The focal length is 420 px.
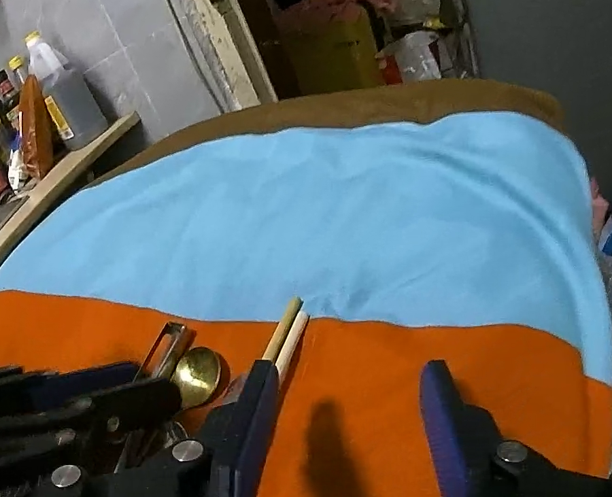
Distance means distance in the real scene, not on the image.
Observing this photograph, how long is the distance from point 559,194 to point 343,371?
0.137 meters

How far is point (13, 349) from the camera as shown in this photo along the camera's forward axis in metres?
0.241

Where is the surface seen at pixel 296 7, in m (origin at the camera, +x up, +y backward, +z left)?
(0.901, -1.383, 0.052)

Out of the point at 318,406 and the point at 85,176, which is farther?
the point at 85,176

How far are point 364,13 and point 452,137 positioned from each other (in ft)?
4.489

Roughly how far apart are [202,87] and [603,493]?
713mm

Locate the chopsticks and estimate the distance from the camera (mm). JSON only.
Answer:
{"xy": [288, 337], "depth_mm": 166}

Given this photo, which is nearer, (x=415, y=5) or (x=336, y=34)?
(x=336, y=34)

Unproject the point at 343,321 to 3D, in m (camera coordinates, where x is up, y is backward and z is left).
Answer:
(-0.029, -0.168, -0.015)

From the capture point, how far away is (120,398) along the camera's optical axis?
13.8cm

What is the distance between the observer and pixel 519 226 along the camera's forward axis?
0.172 metres

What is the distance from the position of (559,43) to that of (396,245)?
2.761ft

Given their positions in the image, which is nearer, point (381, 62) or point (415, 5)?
point (381, 62)

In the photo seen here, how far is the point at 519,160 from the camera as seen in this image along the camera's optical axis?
194 mm

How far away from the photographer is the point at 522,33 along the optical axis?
2.339 feet

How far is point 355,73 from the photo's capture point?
1.403 metres

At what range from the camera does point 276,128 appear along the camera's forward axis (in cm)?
30.1

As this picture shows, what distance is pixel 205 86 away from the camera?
0.647 metres
